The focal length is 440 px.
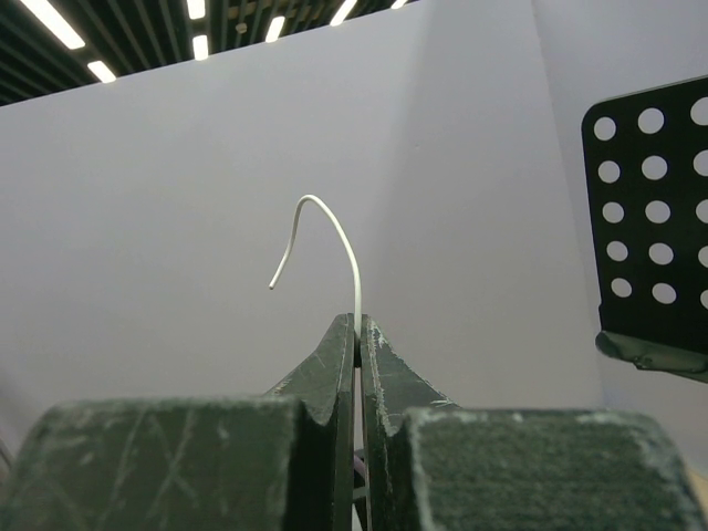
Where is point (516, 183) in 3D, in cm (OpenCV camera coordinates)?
(29.4, -17.1, 83.1)

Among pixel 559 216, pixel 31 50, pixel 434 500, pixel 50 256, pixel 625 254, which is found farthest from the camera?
pixel 31 50

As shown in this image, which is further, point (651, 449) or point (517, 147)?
point (517, 147)

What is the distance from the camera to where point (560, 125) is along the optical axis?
2.703ft

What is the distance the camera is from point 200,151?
65.0 cm

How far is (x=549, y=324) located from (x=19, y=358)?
3.065 ft

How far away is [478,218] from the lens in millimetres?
819

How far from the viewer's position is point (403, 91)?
2.409 ft

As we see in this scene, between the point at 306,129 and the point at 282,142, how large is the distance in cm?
4.4

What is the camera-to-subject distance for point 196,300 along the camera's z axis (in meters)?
0.682

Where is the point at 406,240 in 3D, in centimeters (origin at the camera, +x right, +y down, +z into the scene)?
(7.8, -5.6, 78.0)

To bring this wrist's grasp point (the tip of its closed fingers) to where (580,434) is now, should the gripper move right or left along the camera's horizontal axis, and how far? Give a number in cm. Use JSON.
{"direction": "right", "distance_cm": 1.7}

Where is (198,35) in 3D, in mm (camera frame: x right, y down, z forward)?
(-1375, -1978, 3606)

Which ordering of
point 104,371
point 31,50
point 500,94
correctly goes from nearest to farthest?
1. point 104,371
2. point 500,94
3. point 31,50

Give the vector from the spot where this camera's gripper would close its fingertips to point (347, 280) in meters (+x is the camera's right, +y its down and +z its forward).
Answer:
(-0.024, -0.004, 0.607)

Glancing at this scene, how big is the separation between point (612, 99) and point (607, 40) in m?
0.342

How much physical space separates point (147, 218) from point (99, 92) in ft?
0.596

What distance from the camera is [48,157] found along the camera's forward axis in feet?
1.935

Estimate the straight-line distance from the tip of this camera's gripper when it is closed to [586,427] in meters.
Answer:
0.119

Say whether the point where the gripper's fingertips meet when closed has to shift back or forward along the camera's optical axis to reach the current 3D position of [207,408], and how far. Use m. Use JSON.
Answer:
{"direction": "back", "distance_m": 0.116}

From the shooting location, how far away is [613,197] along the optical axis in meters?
0.450

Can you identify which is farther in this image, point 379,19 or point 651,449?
point 379,19

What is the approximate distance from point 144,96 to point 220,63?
12.0cm

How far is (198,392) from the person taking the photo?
70.5 cm

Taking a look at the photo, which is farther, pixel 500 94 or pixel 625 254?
pixel 500 94

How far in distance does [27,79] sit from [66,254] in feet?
11.881

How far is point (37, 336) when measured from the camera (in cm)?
62.0
